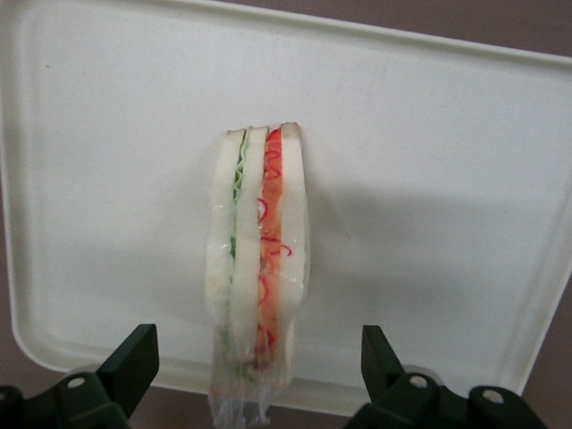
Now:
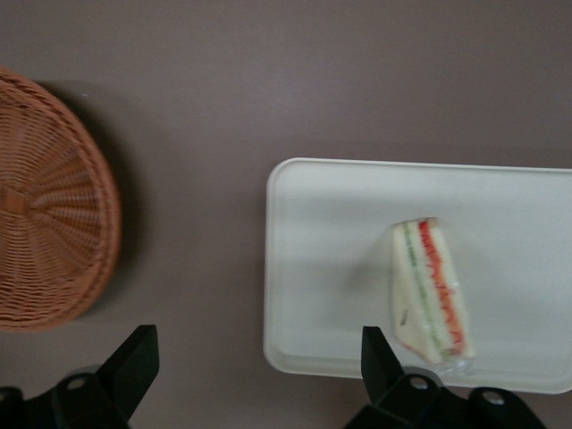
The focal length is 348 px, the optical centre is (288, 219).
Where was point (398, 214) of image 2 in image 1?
[236, 114]
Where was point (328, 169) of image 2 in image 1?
[111, 12]
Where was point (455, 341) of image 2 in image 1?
[258, 346]
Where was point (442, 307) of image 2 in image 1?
[259, 277]
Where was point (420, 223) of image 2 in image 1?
[271, 132]
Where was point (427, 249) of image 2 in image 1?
[267, 175]
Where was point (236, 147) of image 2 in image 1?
out of view
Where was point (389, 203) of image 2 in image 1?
[221, 90]
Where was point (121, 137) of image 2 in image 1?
out of view
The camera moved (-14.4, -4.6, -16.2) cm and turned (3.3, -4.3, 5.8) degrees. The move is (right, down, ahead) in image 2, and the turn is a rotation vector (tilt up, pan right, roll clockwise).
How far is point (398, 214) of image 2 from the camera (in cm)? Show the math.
In image 1: (236, 114)
Lens distortion: small
With the camera's turn undone = (236, 114) rotated by (-3.3, 4.3, -5.8) degrees = (254, 141)
Shift in x = 254 - 398 = -144 px
Pixels from centre = 254 - 288 = -34 px
Depth = (focal length × move right - pixels from centre × move ahead) / shift = (348 × (-14.4) - (-34) × (-16.2)) / (-144) = (-5011.2 - 550.8) / (-144) = -5562 / (-144) = 38.6 cm
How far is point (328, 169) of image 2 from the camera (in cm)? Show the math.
In image 1: (111, 12)
Lens distortion: small
With the camera's turn undone = (111, 12) rotated by (-3.3, 4.3, -5.8) degrees = (130, 61)
Shift in x = 130 - 328 = -198 px
Pixels from centre = 130 - 288 = -158 px
Depth = (focal length × move right - pixels from centre × move ahead) / shift = (348 × (-14.4) - (-158) × (-16.2)) / (-198) = (-5011.2 - 2559.6) / (-198) = -7570.8 / (-198) = 38.2 cm
